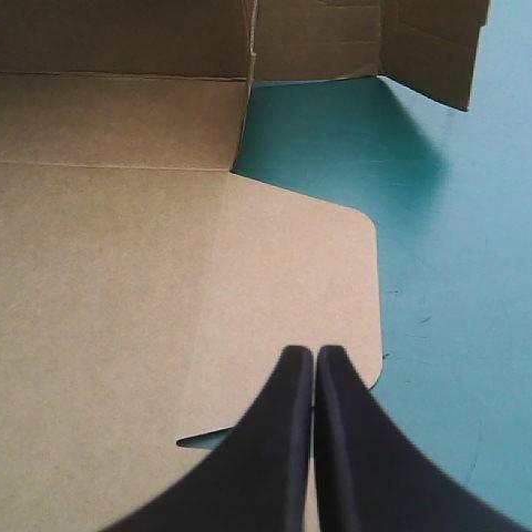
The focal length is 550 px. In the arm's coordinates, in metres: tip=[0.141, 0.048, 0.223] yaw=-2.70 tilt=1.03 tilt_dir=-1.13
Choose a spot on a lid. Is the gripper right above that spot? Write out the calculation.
Lid: at (120, 277)
Spot straight below the gripper: (299, 525)
Offset right in the picture: about -0.104 m
Offset up in the picture: about 0.122 m
Picture right, in the arm's axes = (cos(yaw), sin(yaw)) = (cos(-2.70), sin(-2.70)) = (-0.904, -0.427)
Picture up, in the arm's axes = (-sin(yaw), cos(yaw)) = (0.427, -0.904)
Move = offset right * picture right + offset up * picture up = -0.104 * (-0.904, -0.427) + 0.122 * (0.427, -0.904) = (0.146, -0.066) m
Target = tip + move = (0.141, 0.048) + (0.146, -0.066) = (0.287, -0.018) m
Distance to move = sqrt(0.146^2 + (-0.066)^2) = 0.160 m
Lined up (within 0.02 m)? 0.160 >= 0.02, so no
